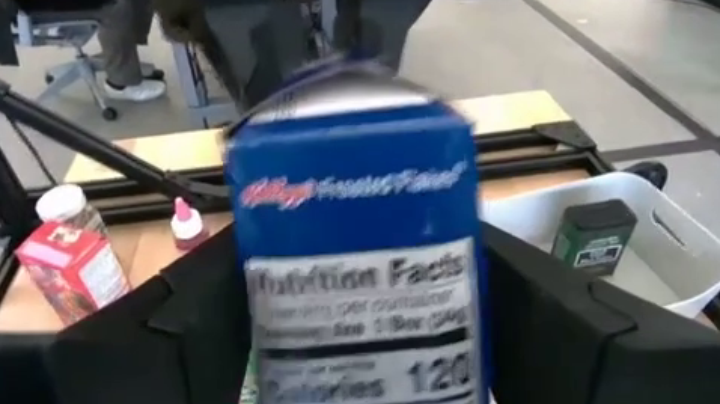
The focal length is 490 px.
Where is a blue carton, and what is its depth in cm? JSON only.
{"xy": [351, 156], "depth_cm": 7.2}
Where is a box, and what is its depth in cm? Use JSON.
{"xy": [67, 255], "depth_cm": 41.8}
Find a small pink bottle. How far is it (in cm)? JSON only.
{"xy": [184, 222], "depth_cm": 47.6}
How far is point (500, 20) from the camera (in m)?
2.98
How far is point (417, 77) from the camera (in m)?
2.52
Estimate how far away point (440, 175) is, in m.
0.07
